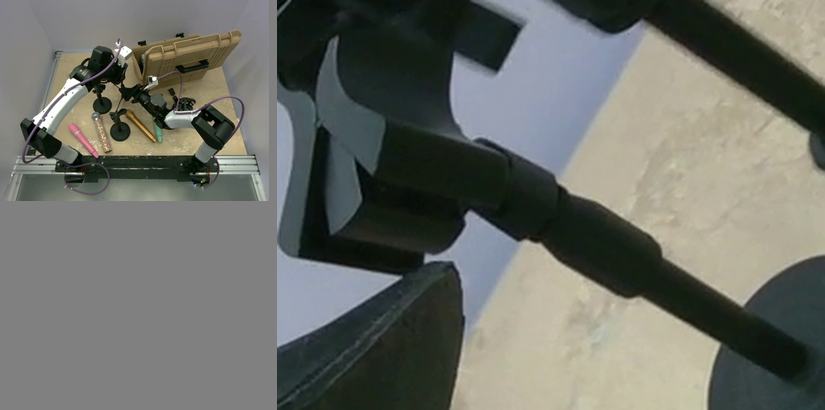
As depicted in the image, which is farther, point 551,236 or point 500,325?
point 500,325

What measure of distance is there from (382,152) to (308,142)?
1.40 inches

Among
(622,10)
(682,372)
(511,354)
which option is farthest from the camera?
(511,354)

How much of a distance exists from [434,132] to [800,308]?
0.207m

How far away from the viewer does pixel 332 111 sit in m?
0.230

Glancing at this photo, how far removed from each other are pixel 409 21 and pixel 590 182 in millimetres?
474

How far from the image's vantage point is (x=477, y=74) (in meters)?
0.676

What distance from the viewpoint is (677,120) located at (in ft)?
1.820

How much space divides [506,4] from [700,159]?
0.247 m

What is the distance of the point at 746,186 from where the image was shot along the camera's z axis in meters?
0.459

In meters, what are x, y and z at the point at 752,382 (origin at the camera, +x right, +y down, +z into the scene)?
(0.088, 0.077, 0.360)

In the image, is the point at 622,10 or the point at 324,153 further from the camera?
the point at 324,153

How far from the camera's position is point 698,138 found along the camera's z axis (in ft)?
1.716

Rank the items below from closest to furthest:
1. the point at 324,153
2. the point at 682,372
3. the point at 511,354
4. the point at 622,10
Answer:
the point at 622,10 < the point at 324,153 < the point at 682,372 < the point at 511,354

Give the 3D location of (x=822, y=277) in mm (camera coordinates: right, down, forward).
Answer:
(120, 32, 362)

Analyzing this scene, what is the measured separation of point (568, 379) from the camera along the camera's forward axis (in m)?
0.508

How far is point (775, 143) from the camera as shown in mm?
456

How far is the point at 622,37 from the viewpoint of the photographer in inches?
28.11

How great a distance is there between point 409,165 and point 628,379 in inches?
10.90

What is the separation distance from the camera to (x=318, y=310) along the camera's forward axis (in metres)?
0.664

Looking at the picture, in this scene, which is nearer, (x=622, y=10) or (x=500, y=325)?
(x=622, y=10)

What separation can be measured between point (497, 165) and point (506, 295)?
0.395m

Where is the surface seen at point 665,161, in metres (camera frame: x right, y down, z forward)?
(0.075, -0.028, 0.541)
